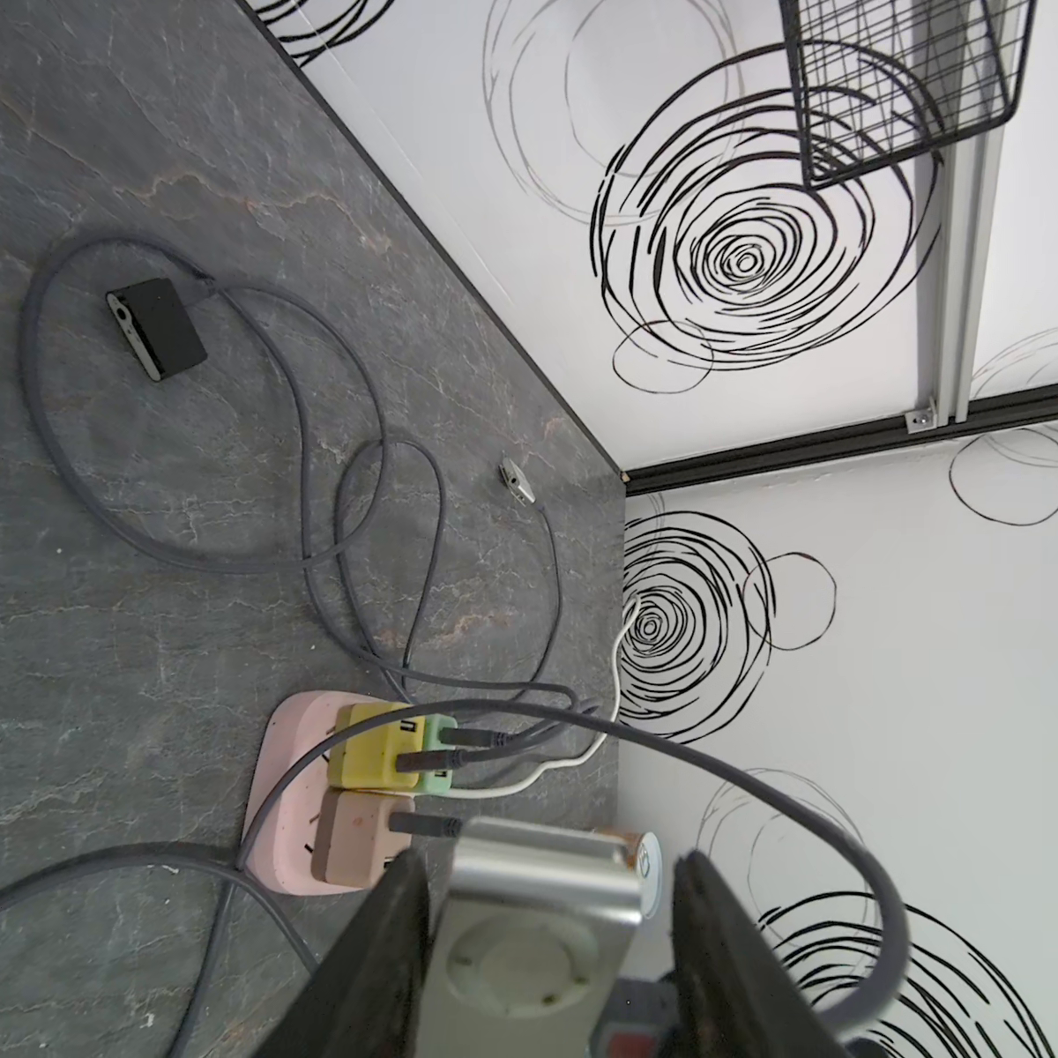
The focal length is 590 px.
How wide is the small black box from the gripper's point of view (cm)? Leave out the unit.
3.0
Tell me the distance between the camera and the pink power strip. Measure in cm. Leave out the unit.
29.8
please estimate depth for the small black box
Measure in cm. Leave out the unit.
28.9
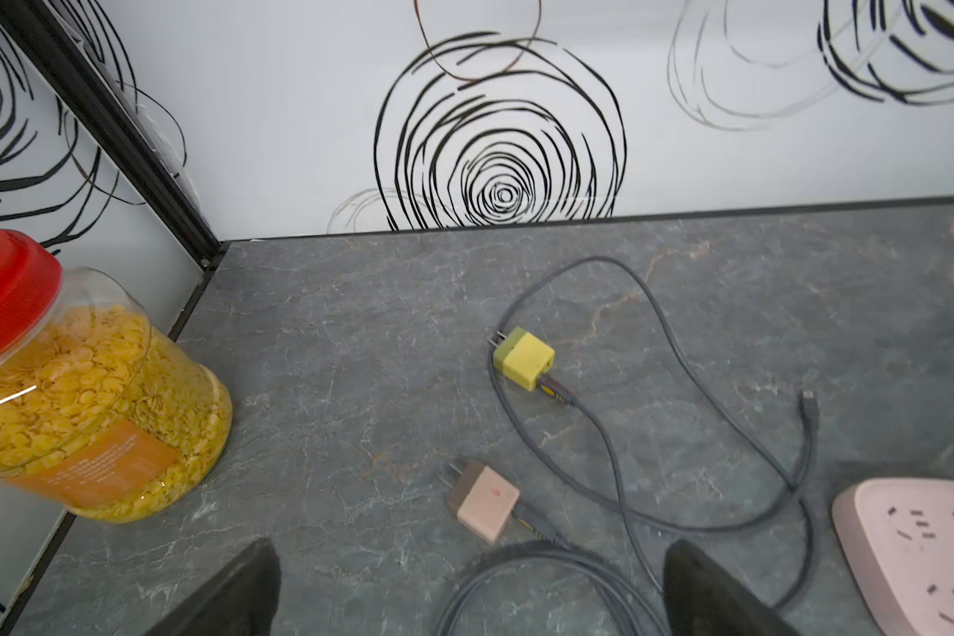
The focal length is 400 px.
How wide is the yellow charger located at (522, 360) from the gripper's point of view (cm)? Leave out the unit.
4.9
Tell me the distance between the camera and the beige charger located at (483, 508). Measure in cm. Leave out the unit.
29.3
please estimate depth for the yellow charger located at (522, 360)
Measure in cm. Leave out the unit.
36.5
